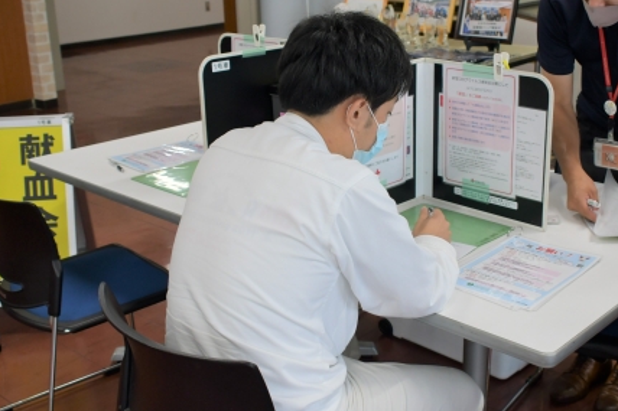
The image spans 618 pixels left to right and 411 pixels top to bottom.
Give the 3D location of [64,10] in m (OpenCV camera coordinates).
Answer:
(-2.59, -2.07, 8.34)

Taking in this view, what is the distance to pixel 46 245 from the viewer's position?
2010 millimetres

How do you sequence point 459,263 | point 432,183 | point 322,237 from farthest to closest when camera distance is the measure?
point 432,183 > point 459,263 > point 322,237

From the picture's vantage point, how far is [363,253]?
1.33m

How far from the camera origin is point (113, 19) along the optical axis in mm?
8796

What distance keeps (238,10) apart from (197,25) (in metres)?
2.41

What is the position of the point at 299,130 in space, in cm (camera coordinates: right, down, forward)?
(-2, -14, 140)

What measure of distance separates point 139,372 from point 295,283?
34cm

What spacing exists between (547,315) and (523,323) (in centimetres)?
6

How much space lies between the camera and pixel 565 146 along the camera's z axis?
6.69 feet

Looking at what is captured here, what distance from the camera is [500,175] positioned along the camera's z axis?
6.28 feet

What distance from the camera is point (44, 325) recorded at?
2140mm

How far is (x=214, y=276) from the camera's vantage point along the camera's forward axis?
133cm

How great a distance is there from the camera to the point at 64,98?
6.47 metres

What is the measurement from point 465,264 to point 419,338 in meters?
1.09

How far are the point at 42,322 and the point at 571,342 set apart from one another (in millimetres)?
1408

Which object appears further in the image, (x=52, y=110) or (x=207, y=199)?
(x=52, y=110)

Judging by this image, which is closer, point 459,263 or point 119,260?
point 459,263

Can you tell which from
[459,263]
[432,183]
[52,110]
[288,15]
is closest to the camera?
[459,263]

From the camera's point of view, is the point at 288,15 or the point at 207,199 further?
the point at 288,15

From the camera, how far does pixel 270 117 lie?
2401mm

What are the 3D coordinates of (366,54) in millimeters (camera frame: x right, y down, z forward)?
(104, -277, 1413)

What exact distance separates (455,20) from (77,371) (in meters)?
2.58
